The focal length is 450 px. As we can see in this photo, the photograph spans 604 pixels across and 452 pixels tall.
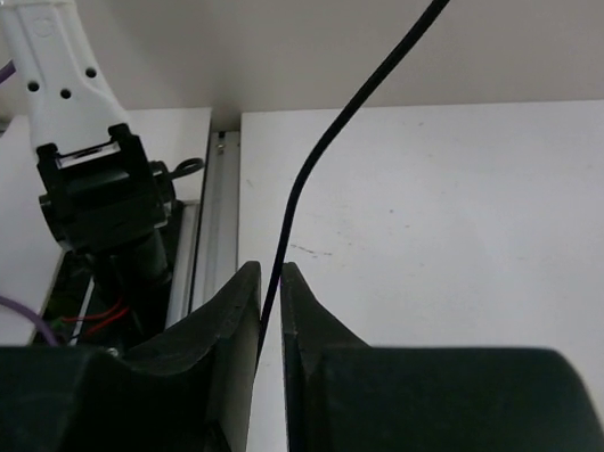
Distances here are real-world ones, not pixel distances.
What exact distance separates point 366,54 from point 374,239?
26.8 centimetres

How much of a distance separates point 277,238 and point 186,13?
0.30 metres

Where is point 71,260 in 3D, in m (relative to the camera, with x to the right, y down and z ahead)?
(-0.222, 0.033, 0.421)

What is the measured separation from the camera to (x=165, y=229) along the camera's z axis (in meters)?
0.45

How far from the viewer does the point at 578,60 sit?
23.91 inches

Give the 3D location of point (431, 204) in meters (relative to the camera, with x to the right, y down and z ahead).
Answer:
(0.139, -0.024, 0.485)

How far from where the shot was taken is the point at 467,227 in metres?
0.46

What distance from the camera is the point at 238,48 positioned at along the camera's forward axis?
554mm

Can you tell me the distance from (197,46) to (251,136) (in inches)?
5.08

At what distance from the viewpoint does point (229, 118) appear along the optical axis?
0.62 metres

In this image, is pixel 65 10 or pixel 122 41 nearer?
pixel 65 10

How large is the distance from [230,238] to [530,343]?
282mm

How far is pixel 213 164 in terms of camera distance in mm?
549

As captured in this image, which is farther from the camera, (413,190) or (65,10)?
(413,190)

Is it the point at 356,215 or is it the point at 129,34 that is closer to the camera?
the point at 356,215

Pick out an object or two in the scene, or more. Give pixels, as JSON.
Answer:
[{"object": "cable", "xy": [396, 55]}]

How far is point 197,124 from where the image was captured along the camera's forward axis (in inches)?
22.91

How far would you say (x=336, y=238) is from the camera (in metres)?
0.45
